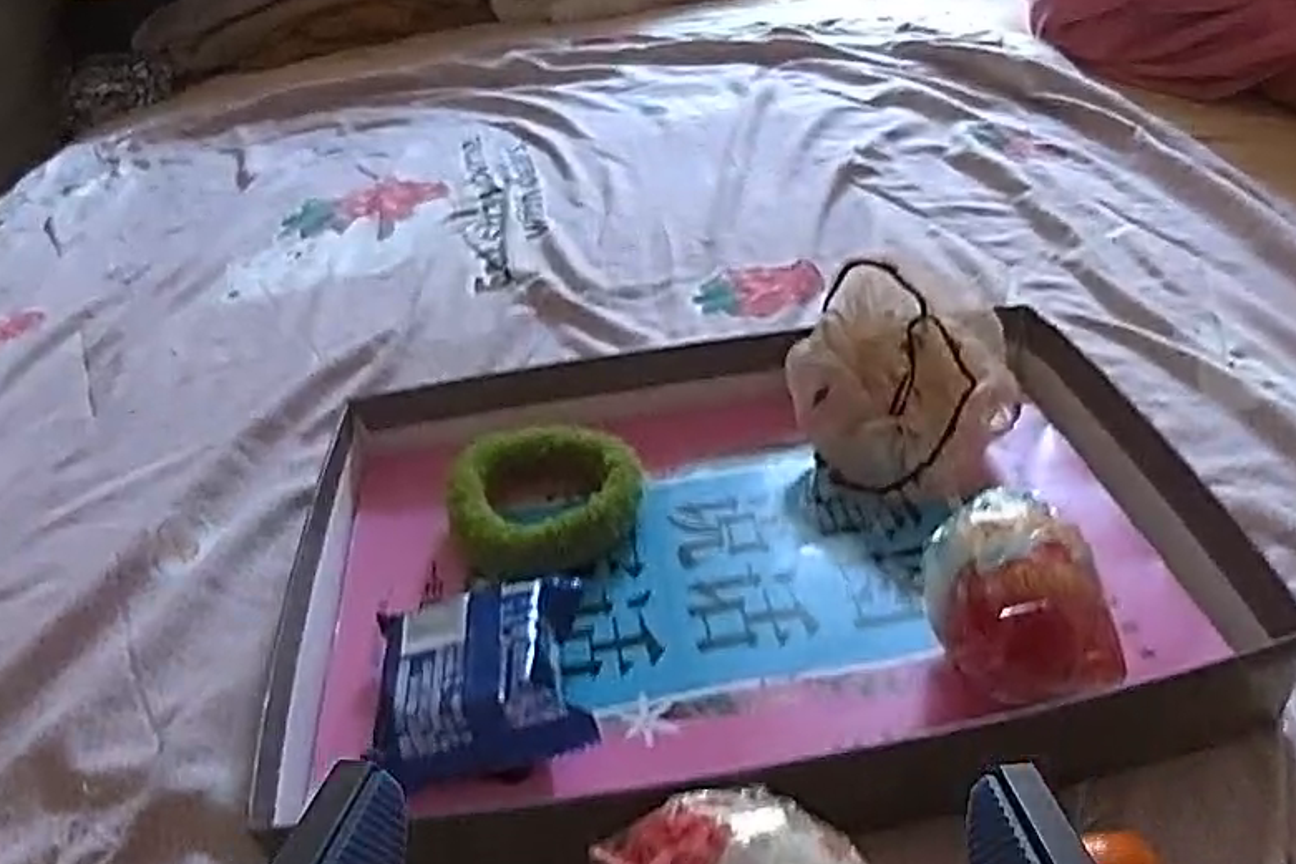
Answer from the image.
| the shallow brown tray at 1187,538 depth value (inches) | 12.9 |
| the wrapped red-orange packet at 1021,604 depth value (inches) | 10.4 |
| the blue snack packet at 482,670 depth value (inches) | 11.1 |
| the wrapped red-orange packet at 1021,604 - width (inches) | 1.9 |
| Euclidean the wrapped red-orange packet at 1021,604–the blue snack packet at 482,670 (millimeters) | 150 |
